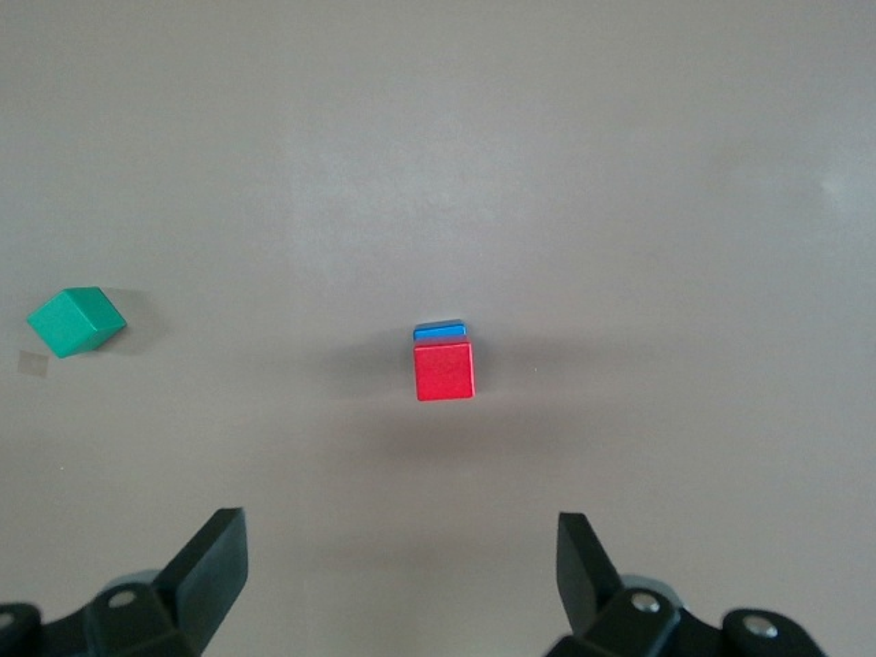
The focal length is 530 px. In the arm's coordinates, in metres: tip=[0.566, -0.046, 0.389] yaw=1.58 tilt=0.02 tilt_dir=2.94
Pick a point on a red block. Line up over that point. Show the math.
Red block: pixel (442, 362)
Going straight down, the gripper lands at: (424, 365)
Offset right in the image ~ 0.015 m
Offset up in the image ~ 0.003 m
Image right, in the arm's axes = (cos(yaw), sin(yaw)) = (cos(1.58), sin(1.58)) = (-0.009, 1.000)
Image up, in the arm's axes = (-sin(yaw), cos(yaw)) = (-1.000, -0.009)
Move = offset right * image right + offset up * image up = 0.015 * (-0.009, 1.000) + 0.003 * (-1.000, -0.009) = (-0.003, 0.015) m
Goal = tip + move = (0.566, -0.046) + (-0.003, 0.015) = (0.563, -0.031) m
Length of the move = sqrt((-0.003)**2 + 0.015**2) = 0.015 m
Lined up before the move (within 0.02 m)? 0.015 < 0.02, so yes
